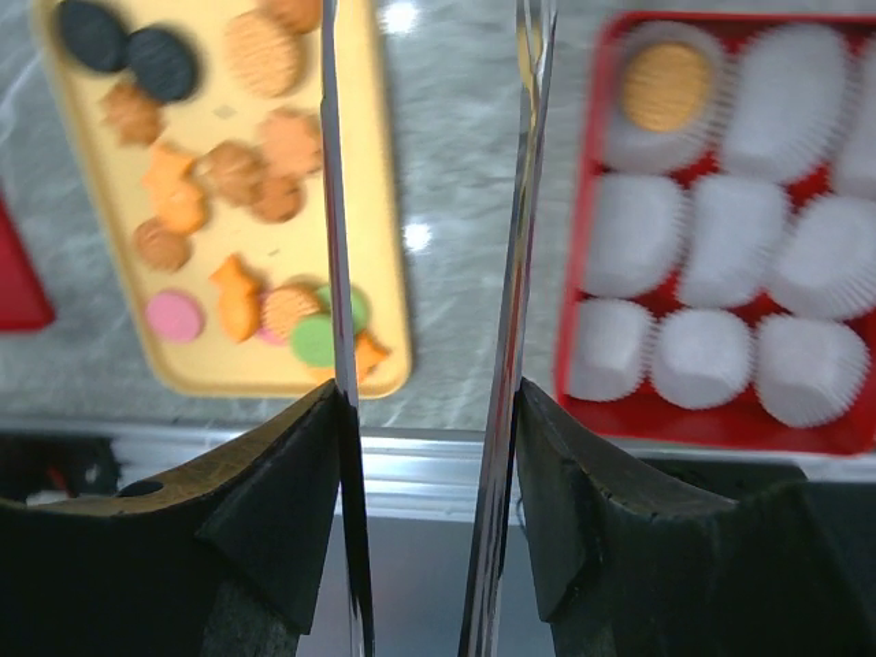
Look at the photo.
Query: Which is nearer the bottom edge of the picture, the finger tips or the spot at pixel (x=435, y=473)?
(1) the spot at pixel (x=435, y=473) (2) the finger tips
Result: 1
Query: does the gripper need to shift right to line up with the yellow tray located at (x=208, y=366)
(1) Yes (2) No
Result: 2
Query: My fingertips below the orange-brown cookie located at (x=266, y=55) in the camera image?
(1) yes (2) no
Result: 1
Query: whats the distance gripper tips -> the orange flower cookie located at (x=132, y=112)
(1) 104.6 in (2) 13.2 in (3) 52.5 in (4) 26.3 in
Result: 2
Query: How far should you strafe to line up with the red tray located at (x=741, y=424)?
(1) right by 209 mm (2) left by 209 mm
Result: 1
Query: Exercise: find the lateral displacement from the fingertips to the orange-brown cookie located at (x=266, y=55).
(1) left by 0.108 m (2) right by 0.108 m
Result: 1
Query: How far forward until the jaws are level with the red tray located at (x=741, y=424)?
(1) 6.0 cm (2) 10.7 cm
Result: 2
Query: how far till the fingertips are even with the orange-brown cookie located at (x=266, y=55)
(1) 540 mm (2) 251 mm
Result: 2
